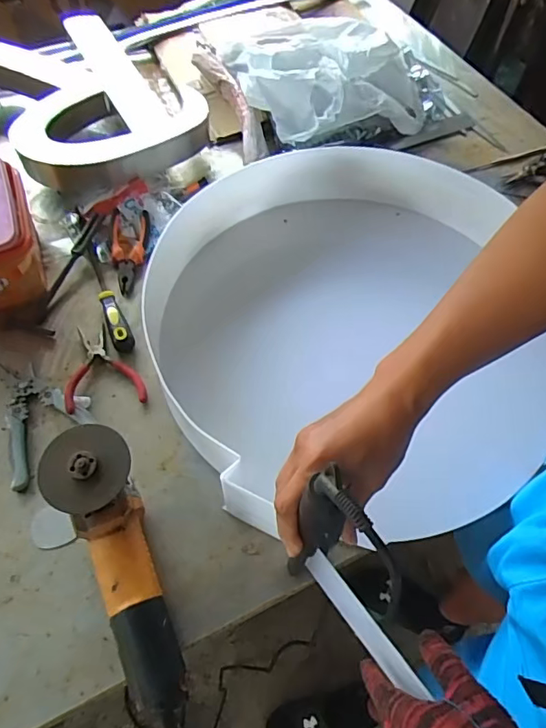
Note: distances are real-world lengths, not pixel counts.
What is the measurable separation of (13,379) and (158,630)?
38.3 cm

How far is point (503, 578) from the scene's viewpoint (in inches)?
21.16

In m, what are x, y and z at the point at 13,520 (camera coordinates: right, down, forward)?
(-0.305, 0.184, 0.599)

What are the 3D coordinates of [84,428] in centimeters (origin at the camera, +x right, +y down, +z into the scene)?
(-20.5, 7.1, 55.4)

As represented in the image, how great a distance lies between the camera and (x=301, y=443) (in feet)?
1.385

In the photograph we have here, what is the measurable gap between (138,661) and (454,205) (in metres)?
0.767

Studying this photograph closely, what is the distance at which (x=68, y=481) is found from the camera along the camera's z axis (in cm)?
52.7

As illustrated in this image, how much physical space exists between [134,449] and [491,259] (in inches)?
18.67

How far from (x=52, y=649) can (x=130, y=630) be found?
108 mm

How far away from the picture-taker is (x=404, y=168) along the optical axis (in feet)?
2.642

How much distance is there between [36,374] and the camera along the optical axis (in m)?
0.684

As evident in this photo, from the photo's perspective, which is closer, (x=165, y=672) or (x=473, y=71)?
(x=165, y=672)

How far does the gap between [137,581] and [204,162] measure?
0.706 m

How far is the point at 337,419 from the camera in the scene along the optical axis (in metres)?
0.416

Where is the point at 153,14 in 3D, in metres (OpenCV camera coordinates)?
(-0.263, -0.770, 1.120)

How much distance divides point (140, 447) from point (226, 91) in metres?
0.705

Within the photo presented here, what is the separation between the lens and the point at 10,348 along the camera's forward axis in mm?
716

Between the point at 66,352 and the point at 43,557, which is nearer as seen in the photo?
the point at 43,557

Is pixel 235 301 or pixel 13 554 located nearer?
pixel 13 554

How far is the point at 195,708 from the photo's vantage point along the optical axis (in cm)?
113.3

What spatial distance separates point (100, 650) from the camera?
53.1 centimetres

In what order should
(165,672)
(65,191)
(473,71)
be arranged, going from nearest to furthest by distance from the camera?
(165,672) → (65,191) → (473,71)

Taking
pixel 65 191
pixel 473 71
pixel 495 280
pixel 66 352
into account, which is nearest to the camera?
pixel 495 280
